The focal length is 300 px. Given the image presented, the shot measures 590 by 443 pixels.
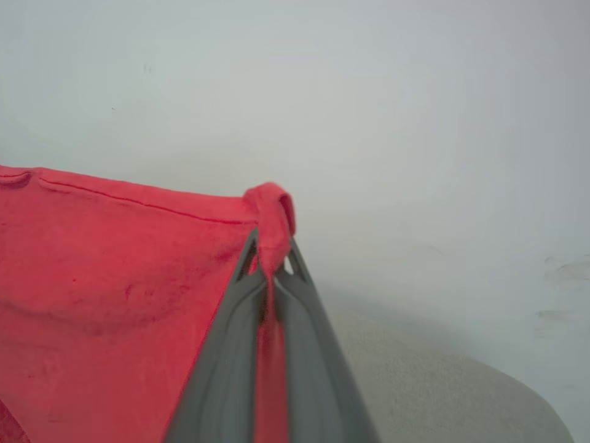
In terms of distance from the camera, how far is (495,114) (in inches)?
15.32

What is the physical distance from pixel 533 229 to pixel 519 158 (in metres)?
0.108

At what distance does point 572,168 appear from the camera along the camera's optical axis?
0.389m

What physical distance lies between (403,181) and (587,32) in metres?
0.251

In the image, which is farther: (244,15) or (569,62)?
(244,15)

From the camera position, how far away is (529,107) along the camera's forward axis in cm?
37.4

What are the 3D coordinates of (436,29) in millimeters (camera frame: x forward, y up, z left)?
(366, 231, -169)

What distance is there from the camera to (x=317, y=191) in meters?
0.517

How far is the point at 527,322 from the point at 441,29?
0.463 meters

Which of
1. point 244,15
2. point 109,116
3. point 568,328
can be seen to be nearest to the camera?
point 244,15

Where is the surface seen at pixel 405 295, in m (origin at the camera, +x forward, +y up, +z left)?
(0.559, -0.133, -0.198)

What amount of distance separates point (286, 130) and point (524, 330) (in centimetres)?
51.0

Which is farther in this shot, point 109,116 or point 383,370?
point 109,116

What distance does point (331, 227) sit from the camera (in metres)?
0.542

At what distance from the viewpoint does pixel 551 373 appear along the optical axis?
536 mm

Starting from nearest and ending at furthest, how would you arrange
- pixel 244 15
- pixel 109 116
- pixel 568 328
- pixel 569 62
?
pixel 569 62
pixel 244 15
pixel 568 328
pixel 109 116

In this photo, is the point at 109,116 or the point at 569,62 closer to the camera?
the point at 569,62

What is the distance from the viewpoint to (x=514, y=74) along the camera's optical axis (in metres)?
0.364

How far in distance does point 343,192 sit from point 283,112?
0.526 feet

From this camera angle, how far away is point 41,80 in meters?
0.599

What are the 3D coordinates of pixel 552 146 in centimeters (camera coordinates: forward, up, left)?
(38.5, 9.2, -31.6)

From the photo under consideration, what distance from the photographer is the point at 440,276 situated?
51.9cm

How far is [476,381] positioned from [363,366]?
15.4cm
